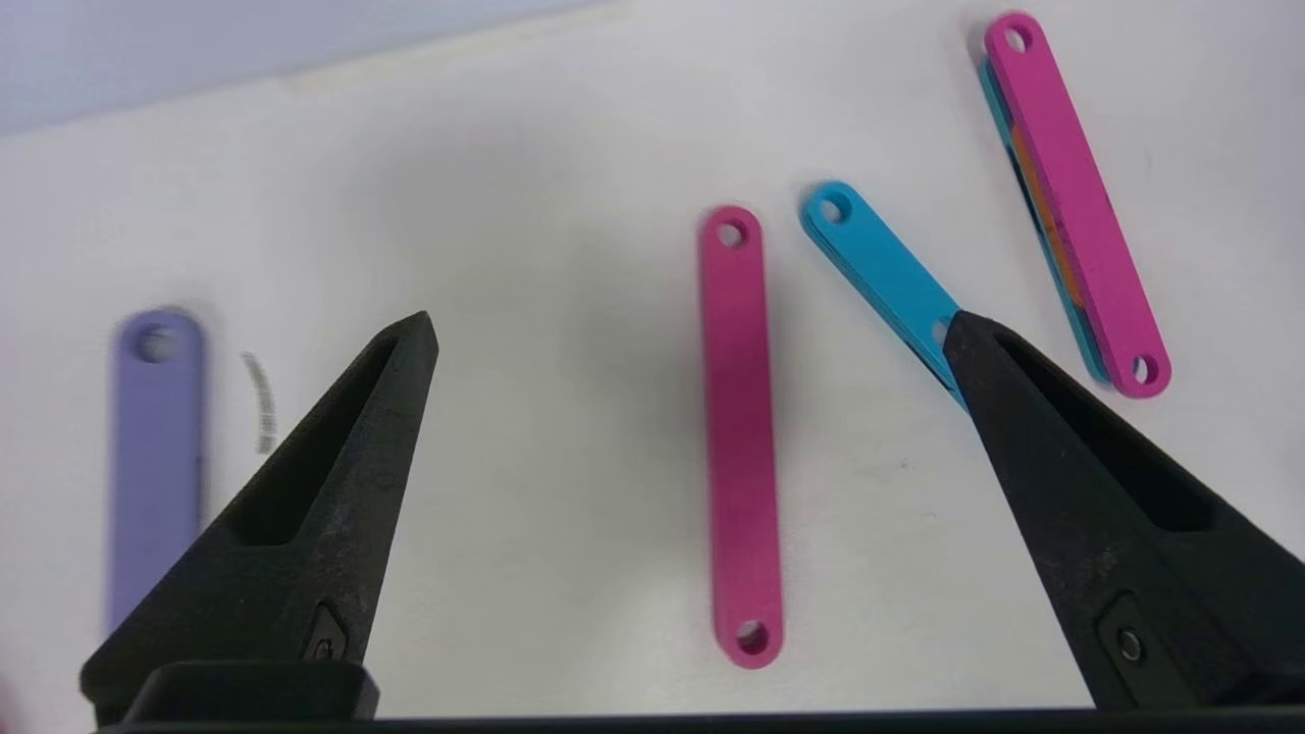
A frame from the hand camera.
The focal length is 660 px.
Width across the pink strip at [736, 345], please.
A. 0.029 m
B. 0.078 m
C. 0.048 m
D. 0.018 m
D.

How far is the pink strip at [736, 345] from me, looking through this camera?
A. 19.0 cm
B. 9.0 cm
A.

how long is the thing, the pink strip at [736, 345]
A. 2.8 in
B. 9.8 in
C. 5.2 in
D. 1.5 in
C.

